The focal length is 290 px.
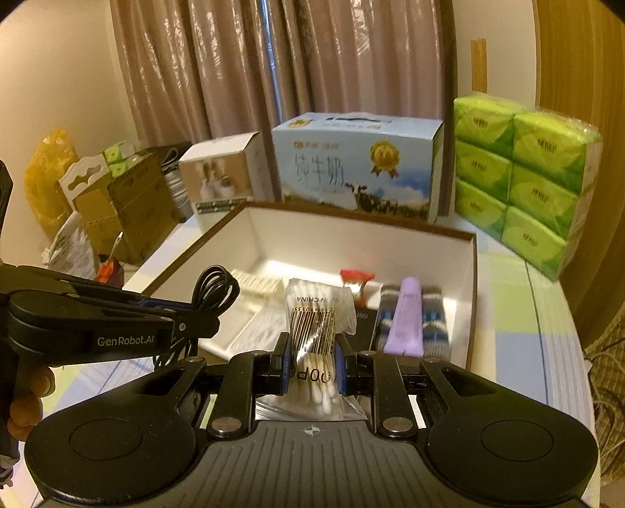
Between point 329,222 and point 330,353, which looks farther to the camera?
point 329,222

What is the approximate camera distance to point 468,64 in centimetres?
71.0

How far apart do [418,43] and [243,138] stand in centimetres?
100.6

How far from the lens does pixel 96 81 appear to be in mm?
1142

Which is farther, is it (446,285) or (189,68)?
(189,68)

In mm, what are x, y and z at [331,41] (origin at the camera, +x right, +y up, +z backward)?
(86, 1004, -986)

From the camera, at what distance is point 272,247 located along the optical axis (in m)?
0.480

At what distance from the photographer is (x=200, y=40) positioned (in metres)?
1.030

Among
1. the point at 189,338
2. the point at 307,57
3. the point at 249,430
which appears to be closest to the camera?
the point at 249,430

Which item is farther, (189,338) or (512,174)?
(512,174)

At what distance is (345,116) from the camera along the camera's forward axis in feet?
1.490

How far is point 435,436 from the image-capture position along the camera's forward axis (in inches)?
1.99

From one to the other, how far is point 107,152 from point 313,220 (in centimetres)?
132.1

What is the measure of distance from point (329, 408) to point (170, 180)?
1.479 m

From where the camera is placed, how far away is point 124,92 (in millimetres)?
1312

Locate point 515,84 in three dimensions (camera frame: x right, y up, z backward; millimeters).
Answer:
(427, 391, -405)

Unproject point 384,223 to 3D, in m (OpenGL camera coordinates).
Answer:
(0.092, 0.059, -0.359)

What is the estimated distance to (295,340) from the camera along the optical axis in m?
0.129

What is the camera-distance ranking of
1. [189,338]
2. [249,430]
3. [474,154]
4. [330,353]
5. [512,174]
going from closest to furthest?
[249,430]
[330,353]
[189,338]
[512,174]
[474,154]

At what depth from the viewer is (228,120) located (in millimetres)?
1335

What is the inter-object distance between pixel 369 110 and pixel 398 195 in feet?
3.028

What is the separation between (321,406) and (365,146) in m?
0.382

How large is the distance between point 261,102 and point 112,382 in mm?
1341
